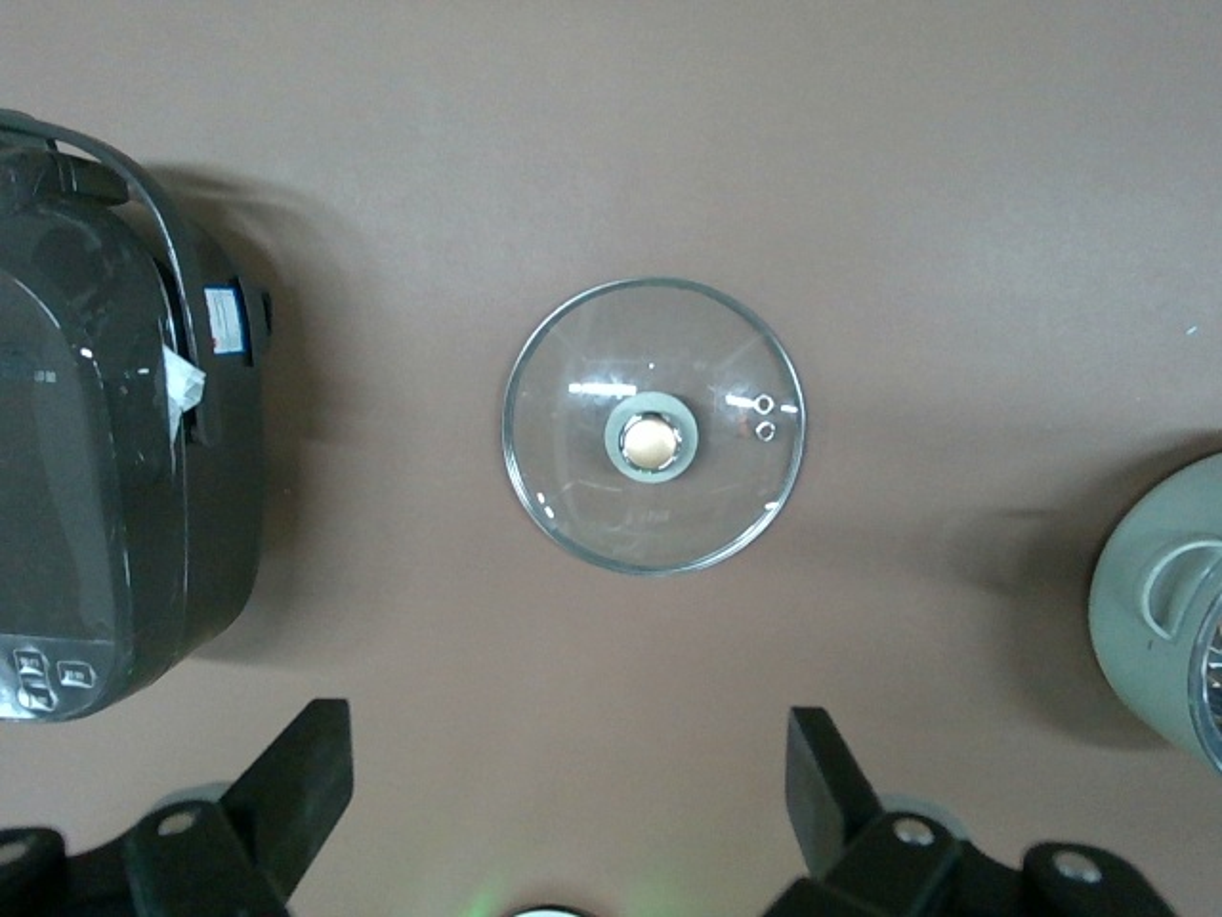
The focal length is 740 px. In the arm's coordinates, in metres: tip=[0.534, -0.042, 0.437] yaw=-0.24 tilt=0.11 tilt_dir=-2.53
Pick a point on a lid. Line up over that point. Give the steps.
Lid: pixel (655, 428)
Where the gripper would land: (642, 459)
Offset right in the image ≈ 0.010 m
Offset up in the image ≈ 0.023 m
Image right, in the arm's axes = (cos(yaw), sin(yaw)) = (cos(-0.24), sin(-0.24)) = (0.971, -0.238)
Image up, in the arm's axes = (-sin(yaw), cos(yaw)) = (0.238, 0.971)
Move = offset right × image right + offset up × image up = 0.010 × (0.971, -0.238) + 0.023 × (0.238, 0.971) = (0.015, 0.020) m
Goal = tip + move = (0.534, -0.042) + (0.015, 0.020) = (0.549, -0.022) m
Length of the move = √(0.015² + 0.020²) = 0.025 m
Lined up before the move (within 0.02 m)? 0.025 ≥ 0.02, so no
